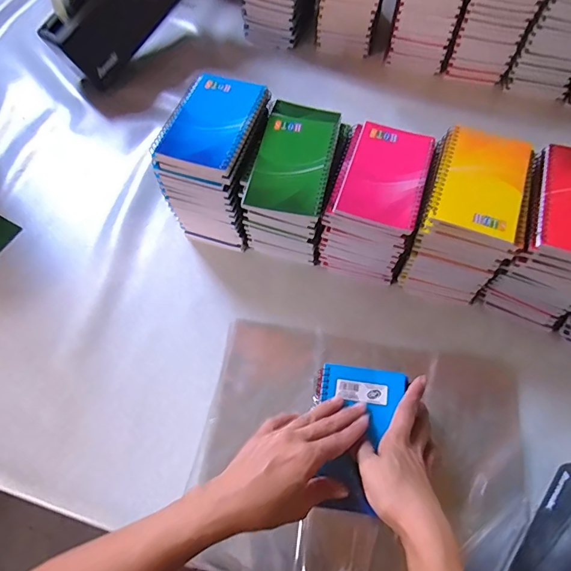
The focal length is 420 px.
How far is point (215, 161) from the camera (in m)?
0.470
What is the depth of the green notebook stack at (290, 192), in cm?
51.8
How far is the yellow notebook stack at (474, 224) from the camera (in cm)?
48.5
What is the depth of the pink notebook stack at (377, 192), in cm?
50.6
